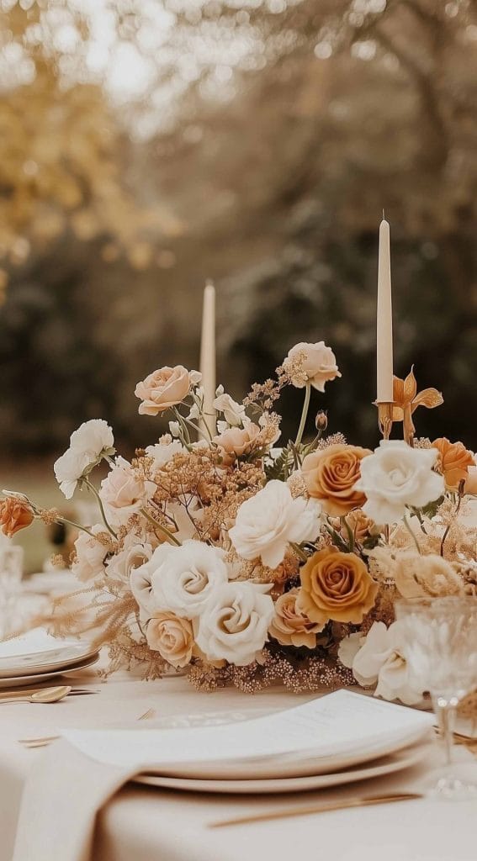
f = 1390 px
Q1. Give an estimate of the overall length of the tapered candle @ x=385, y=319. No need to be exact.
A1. 21 centimetres.

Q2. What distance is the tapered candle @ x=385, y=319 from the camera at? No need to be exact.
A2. 154 centimetres.

